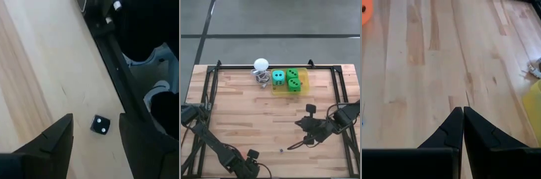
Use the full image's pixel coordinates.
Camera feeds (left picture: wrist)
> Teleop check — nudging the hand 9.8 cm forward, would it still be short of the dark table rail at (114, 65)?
no
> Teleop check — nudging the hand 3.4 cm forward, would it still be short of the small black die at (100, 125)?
no
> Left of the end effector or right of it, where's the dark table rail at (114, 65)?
right
